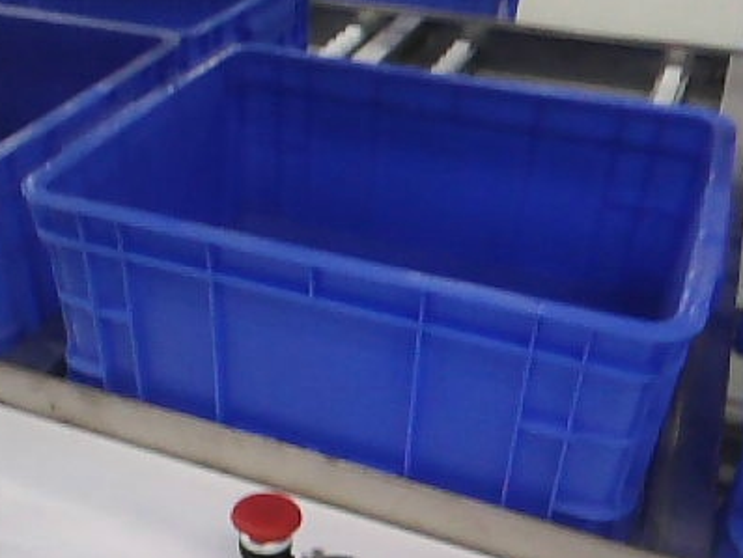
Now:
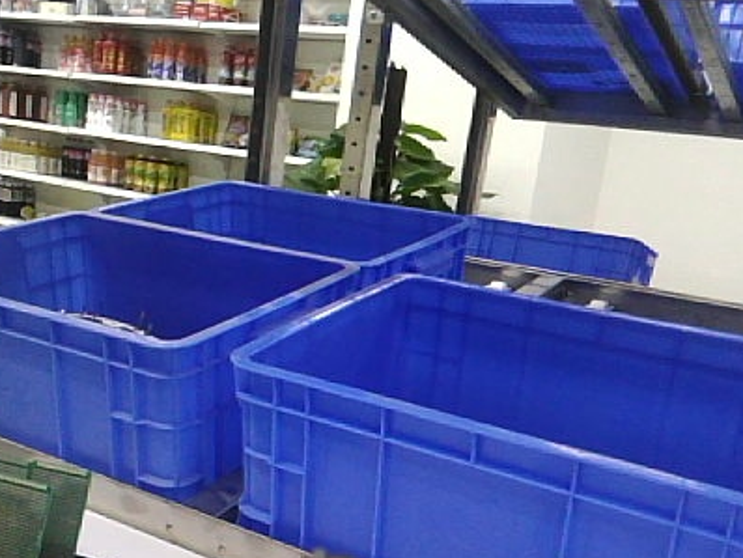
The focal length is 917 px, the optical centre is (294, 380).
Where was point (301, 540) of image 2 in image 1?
[139, 392]
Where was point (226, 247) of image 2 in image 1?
[20, 24]
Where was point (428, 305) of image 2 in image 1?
[264, 82]
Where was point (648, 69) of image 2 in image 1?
out of view
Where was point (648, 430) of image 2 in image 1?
[509, 211]
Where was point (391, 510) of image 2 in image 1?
[229, 353]
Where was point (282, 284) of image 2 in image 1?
[93, 66]
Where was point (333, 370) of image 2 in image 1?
[158, 180]
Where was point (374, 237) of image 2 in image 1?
out of view
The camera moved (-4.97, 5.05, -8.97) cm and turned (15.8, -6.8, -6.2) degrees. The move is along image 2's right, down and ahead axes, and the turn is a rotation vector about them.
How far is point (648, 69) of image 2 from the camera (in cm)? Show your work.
In image 1: out of view, so can't triangulate
Depth ≈ 201.3 cm
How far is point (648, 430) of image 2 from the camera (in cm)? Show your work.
In image 1: (509, 211)
Lens distortion: small
Corrected for the turn = (509, 211) rotated by (-15.8, 6.8, 6.2) degrees = (629, 495)
Disparity in y = 495 − 430 = 65 px
Pixels from centre = 495 − 380 = 115 px
Depth = (focal length × move down − pixels from centre × move ahead) / disparity = (917 × 5.05 − 115 × (-8.97)) / 65 = (4630.85 − (-1031.55)) / 65 = 5662.4 / 65 = 87.1 cm
